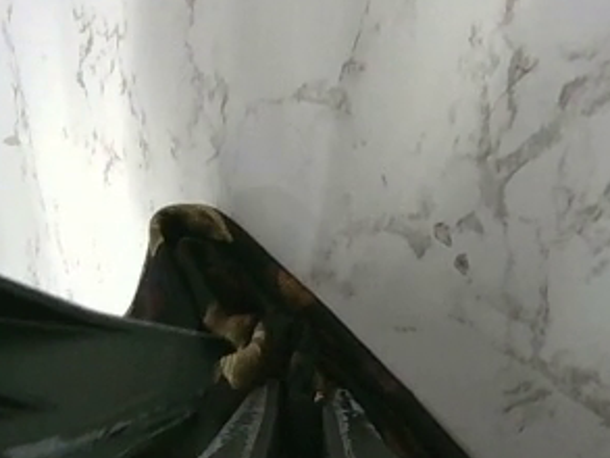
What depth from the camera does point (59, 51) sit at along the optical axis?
256 millimetres

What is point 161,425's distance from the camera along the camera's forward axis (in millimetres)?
136

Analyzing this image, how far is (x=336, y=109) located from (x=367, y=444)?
5.6 cm

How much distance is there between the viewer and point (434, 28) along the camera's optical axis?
113 millimetres

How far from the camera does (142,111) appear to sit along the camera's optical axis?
20.9cm

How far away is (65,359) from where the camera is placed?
0.463 ft

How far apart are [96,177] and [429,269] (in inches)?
6.05

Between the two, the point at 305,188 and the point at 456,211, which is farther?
the point at 305,188

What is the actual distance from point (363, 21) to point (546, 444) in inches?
2.68

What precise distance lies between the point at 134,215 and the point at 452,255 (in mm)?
131

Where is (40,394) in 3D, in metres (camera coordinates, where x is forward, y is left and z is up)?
(0.133, 0.044, -0.028)

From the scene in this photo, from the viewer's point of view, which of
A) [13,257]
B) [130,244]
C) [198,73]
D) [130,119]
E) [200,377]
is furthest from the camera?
[13,257]

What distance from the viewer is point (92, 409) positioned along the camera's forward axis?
0.434ft

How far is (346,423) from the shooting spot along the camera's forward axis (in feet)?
0.42

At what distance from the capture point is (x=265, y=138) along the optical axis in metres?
0.16

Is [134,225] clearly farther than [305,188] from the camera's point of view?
Yes

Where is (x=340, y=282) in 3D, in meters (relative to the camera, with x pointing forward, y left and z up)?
(0.147, -0.006, -0.010)

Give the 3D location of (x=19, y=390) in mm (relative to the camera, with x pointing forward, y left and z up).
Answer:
(132, 47, -27)

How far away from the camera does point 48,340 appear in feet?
0.47

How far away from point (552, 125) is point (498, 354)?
0.114 feet

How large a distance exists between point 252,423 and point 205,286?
0.05 m

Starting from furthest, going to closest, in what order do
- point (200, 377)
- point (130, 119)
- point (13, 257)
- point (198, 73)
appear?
point (13, 257), point (130, 119), point (198, 73), point (200, 377)

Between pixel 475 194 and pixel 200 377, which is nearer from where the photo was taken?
pixel 475 194
